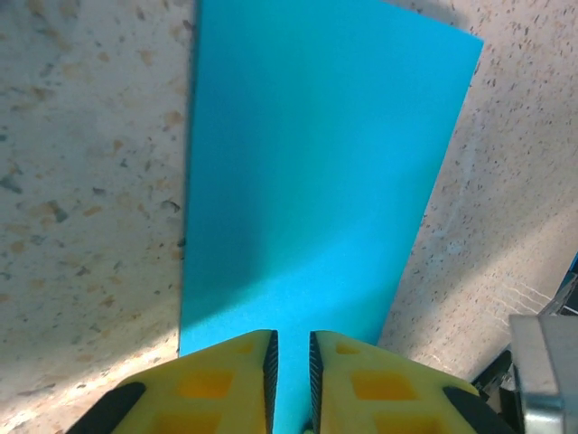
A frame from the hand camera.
the surface at 494,314 depth from viewpoint: 309 mm
the surface at 371,279 depth from viewpoint: 149 mm
the surface at 240,66 depth from viewpoint: 76 mm
the surface at 200,123 depth from viewpoint: 76 mm
the surface at 296,56 depth from viewpoint: 84 mm
the surface at 352,383 depth from viewpoint: 64 mm
the surface at 306,60 depth value: 86 mm
